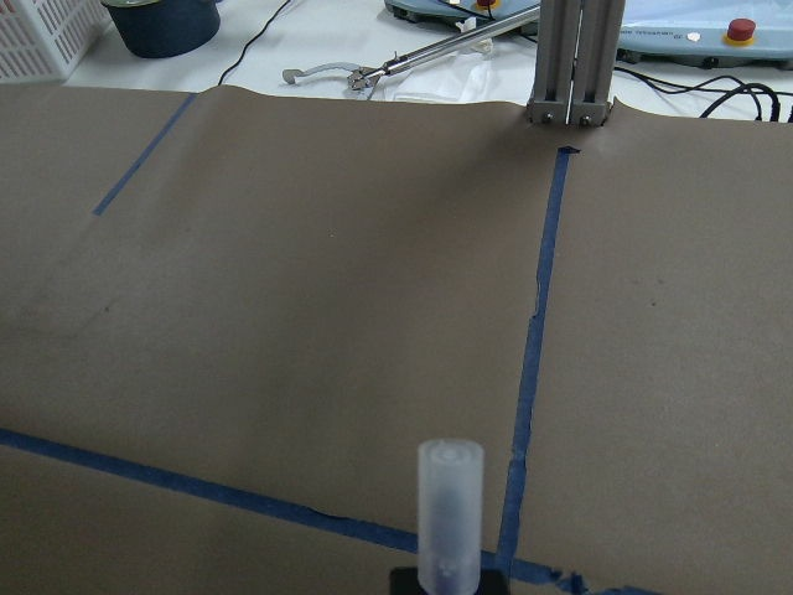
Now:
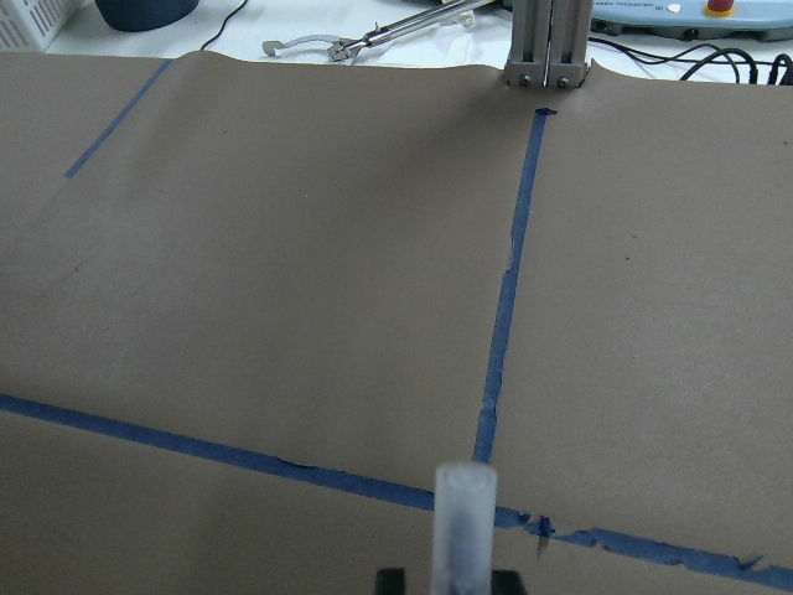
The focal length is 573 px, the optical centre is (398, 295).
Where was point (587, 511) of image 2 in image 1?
[619, 568]
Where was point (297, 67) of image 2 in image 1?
[320, 102]
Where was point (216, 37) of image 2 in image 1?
[236, 65]
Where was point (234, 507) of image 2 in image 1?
[267, 558]
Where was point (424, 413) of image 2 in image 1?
hidden
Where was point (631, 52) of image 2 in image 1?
[650, 81]
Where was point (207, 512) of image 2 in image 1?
[240, 563]
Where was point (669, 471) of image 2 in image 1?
[701, 528]
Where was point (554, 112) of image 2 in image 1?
[577, 150]
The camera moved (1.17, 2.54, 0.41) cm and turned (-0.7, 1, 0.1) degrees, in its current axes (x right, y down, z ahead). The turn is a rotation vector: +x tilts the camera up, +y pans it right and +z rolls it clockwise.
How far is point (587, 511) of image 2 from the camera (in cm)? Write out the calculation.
Match in image 1: (619, 568)
Lens distortion: small
Corrected for the turn = (619, 568) rotated by (0.7, -1, -0.1) degrees = (607, 557)
Parallax in y = 557 − 511 = 46 px
Pixels from centre = 557 − 295 = 262 px
Depth = (focal length × move down − pixels from centre × move ahead) / parallax = (573 × 2.54 − 262 × 0.41) / 46 = (1455.42 − 107.42) / 46 = 1348 / 46 = 29.3 cm
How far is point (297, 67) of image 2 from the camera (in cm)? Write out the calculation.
Match in image 1: (320, 102)
Lens distortion: small
Corrected for the turn = (320, 102) rotated by (0.7, -1, -0.1) degrees = (309, 94)
Parallax in y = 94 − 67 = 27 px
Pixels from centre = 94 − 295 = -201 px
Depth = (focal length × move down − pixels from centre × move ahead) / parallax = (573 × 2.54 − (-201) × 0.41) / 27 = (1455.42 − (-82.41)) / 27 = 1537.83 / 27 = 57.0 cm
